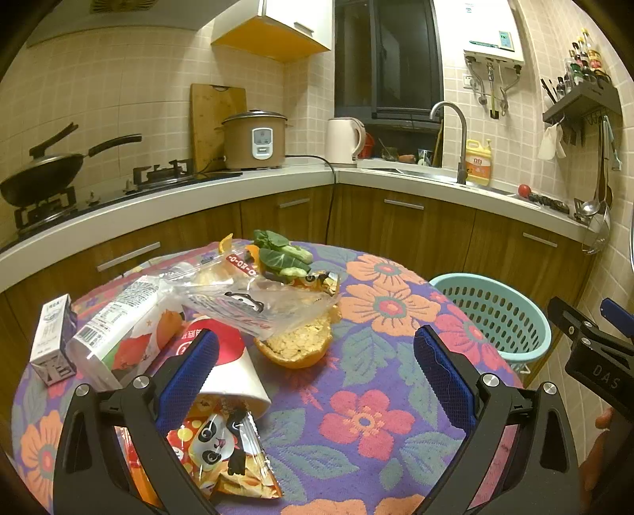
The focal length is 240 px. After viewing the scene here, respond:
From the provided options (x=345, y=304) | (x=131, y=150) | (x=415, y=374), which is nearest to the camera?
(x=415, y=374)

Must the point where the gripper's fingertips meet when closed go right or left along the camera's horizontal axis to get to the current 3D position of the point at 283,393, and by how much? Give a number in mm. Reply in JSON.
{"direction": "left", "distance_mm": 27}

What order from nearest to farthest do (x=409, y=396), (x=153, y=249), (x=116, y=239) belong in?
(x=409, y=396) → (x=116, y=239) → (x=153, y=249)

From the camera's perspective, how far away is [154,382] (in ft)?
0.209

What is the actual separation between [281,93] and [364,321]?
1473 mm

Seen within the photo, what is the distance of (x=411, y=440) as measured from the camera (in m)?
0.130

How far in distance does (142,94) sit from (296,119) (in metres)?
0.878

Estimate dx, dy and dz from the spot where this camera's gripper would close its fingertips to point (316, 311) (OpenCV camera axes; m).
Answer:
(0.000, 0.002, 0.050)

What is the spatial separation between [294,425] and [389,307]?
0.177 m

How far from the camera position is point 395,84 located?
1.134 metres

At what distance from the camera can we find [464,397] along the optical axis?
0.201 ft

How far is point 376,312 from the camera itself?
0.269 m

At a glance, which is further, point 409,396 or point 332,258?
point 332,258

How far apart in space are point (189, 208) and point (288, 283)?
12.44 inches

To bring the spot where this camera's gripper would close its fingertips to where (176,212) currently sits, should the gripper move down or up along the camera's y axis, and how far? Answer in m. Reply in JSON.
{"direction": "up", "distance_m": 0.136}

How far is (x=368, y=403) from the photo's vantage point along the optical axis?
0.164 m

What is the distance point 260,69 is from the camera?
40.39 inches

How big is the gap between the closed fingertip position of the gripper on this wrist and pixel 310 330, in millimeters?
74

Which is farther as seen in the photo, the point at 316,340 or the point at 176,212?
the point at 176,212

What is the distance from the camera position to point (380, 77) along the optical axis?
1.160m

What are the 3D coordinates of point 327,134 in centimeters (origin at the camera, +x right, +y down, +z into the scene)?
(4.7, -61.0, 104.3)

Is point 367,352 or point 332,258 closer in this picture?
point 367,352

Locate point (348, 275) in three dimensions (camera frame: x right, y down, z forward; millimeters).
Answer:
(44, 18, 342)

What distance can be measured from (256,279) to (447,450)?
0.211m

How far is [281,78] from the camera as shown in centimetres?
116.3

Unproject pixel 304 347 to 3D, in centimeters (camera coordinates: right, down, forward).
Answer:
(-1.0, 6.6, 18.2)

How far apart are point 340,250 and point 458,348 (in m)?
0.258
